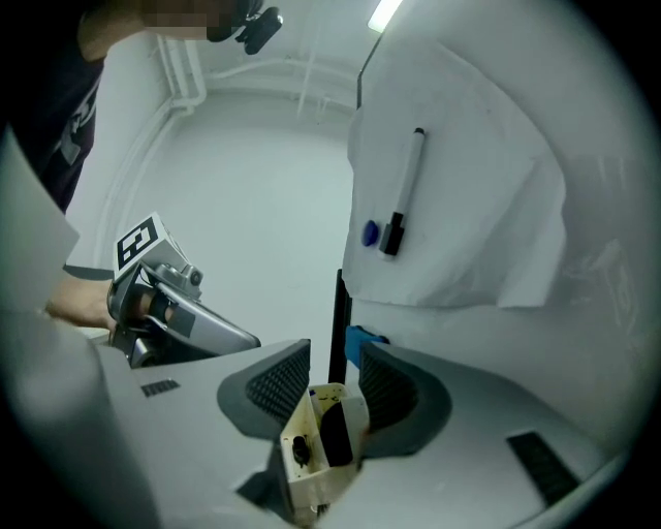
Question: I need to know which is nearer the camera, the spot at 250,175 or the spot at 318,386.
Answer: the spot at 318,386

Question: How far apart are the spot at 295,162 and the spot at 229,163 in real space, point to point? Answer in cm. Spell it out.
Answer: seventy centimetres

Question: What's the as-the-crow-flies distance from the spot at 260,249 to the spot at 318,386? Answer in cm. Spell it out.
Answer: one hundred twenty-nine centimetres

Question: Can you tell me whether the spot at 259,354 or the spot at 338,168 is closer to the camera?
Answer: the spot at 259,354

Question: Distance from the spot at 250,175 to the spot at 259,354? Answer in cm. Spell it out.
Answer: one hundred seventy-five centimetres

